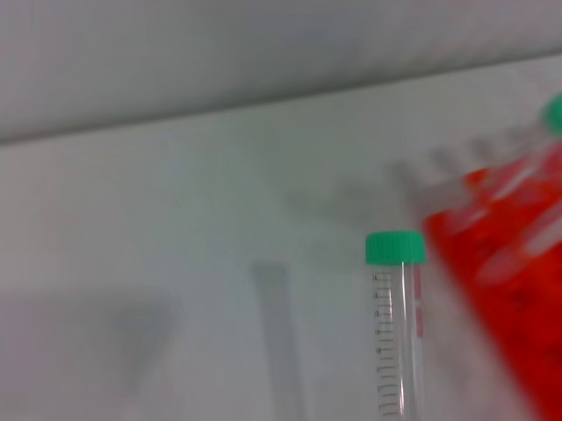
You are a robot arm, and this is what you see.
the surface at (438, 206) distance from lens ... 0.30 meters.
